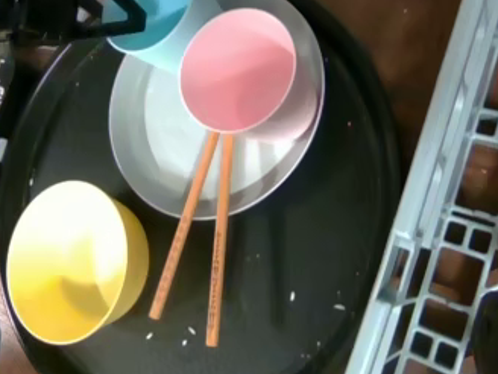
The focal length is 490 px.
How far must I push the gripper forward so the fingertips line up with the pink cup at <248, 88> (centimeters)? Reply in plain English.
Ignoring sideways offset, the pink cup at <248, 88> is ahead of the fingertips along the gripper's pointing direction by 20.7 centimeters.
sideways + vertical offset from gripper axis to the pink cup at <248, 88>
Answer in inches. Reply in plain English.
The alignment correction needed for the pink cup at <248, 88> in the tool frame is 0.4 inches to the right and 1.0 inches down.
